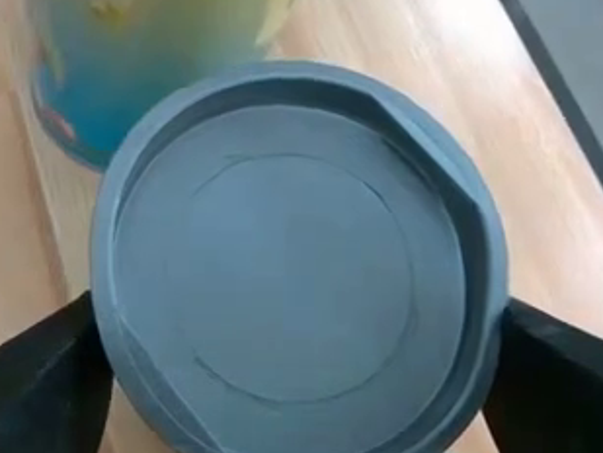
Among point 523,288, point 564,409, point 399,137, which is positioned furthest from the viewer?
point 523,288

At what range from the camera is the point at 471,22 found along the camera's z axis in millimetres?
263

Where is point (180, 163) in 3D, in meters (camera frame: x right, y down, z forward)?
(-0.020, -0.010, 0.104)

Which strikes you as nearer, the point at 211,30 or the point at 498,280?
the point at 498,280

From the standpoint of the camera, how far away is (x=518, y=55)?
264mm

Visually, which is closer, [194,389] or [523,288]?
[194,389]

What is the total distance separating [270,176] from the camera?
0.347 feet

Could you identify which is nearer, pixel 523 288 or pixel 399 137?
pixel 399 137

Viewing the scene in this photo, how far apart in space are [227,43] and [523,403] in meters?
0.089

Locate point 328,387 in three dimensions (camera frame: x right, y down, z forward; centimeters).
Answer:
(0.4, 2.5, 9.9)

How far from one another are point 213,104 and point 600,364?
0.221 ft

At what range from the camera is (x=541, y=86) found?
0.261 metres

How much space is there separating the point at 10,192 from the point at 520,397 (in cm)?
29.4

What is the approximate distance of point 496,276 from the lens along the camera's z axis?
102 mm

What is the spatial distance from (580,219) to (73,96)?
183mm

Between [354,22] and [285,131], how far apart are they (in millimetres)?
151

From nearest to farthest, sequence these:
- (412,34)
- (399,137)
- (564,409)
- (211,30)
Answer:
(564,409) → (399,137) → (211,30) → (412,34)

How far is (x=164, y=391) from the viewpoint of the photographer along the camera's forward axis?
9.3cm

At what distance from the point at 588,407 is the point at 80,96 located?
12.7 centimetres

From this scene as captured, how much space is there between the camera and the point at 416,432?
0.096 meters

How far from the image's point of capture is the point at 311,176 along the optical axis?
0.350 ft

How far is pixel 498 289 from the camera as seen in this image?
0.334 ft

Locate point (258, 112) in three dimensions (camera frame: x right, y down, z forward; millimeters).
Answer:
(-7, -19, 108)
